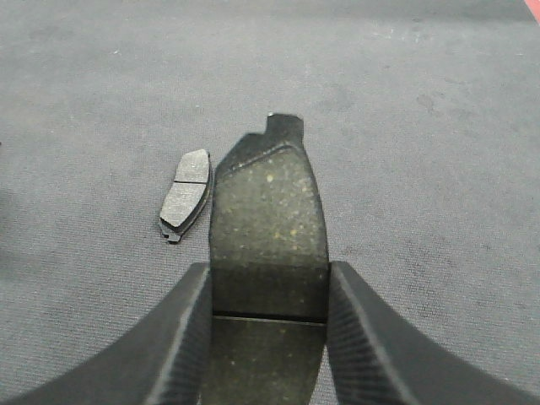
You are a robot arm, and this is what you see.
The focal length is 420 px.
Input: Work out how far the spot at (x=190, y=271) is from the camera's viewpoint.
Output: ~109 millimetres.
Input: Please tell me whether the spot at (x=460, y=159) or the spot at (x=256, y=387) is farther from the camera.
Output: The spot at (x=460, y=159).
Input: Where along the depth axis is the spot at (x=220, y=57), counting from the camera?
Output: ~580 millimetres.
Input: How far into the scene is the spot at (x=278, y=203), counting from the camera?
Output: ~120 millimetres.
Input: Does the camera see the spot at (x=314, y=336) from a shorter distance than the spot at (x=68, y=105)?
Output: Yep.
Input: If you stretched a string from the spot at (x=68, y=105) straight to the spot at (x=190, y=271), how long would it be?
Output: ~473 millimetres.
